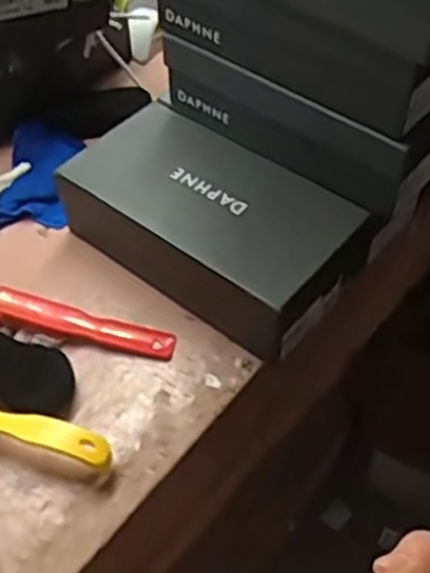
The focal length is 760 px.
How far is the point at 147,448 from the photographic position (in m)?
0.692

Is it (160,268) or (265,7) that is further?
(160,268)

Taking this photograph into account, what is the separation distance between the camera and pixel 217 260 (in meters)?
0.722

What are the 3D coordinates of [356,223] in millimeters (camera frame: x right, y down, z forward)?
(140, -62, 751)

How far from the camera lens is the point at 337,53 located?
0.632 meters

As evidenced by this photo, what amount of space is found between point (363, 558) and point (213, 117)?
2.917 feet

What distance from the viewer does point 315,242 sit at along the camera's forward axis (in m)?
0.745

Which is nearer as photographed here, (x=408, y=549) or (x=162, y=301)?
(x=408, y=549)

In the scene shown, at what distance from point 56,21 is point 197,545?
628 mm

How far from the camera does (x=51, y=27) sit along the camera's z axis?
87.1cm

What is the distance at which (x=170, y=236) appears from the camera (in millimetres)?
728

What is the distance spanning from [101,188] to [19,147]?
19.1cm

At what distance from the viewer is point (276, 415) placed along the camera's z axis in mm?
970

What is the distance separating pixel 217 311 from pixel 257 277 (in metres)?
0.066

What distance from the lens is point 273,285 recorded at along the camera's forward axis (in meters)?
0.710

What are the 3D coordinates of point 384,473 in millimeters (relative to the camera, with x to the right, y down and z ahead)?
(287, 315, 1318)

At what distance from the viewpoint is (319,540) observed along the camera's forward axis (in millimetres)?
1379

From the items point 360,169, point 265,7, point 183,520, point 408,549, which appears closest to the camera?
point 408,549

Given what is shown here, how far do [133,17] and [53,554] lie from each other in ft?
2.105

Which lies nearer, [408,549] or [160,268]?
[408,549]

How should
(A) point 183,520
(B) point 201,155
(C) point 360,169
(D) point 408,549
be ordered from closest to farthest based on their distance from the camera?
(D) point 408,549 → (C) point 360,169 → (B) point 201,155 → (A) point 183,520

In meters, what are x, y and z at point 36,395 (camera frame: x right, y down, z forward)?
(-0.167, 0.101, 0.724)

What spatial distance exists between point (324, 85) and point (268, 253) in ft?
0.550
